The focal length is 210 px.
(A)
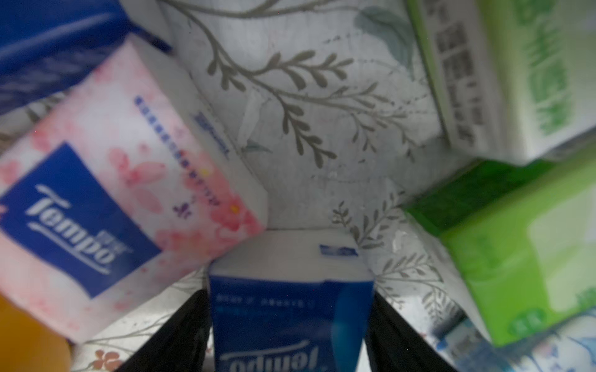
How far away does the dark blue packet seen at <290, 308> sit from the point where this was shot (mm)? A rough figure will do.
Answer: 63
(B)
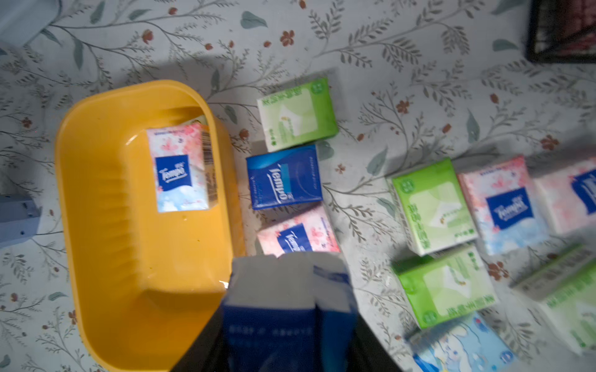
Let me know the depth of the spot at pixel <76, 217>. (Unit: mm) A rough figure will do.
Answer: 204
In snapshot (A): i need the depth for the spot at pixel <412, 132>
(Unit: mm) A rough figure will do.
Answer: 82
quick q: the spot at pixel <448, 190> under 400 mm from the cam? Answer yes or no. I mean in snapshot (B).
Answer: yes
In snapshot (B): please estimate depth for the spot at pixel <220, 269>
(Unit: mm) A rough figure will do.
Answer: 248
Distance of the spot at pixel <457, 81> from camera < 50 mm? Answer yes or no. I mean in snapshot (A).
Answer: no
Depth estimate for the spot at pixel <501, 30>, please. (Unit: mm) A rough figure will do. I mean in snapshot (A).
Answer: 49
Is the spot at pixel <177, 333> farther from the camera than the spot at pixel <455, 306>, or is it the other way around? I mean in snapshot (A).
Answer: spot at pixel <455, 306>
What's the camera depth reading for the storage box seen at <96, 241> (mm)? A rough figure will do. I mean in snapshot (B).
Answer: 219
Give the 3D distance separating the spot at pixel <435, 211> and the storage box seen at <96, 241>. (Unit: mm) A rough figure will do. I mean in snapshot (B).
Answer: 341
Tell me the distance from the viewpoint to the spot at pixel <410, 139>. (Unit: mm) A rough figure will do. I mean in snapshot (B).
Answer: 223
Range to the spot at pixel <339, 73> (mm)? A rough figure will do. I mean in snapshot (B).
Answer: 229
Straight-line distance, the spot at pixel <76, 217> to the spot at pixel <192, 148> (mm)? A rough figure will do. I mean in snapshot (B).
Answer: 137
